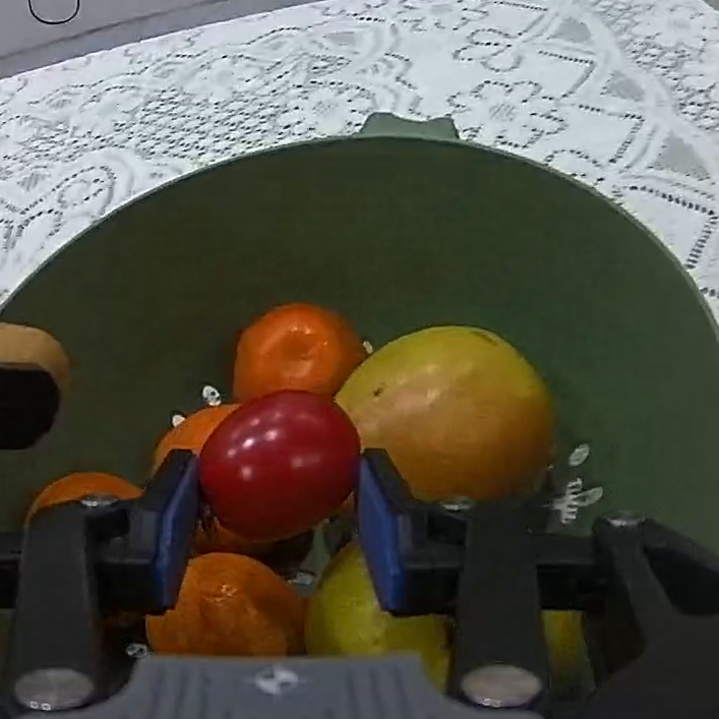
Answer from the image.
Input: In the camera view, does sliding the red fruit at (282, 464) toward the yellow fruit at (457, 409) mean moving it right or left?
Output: right
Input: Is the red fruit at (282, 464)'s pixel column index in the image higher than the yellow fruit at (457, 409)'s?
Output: no
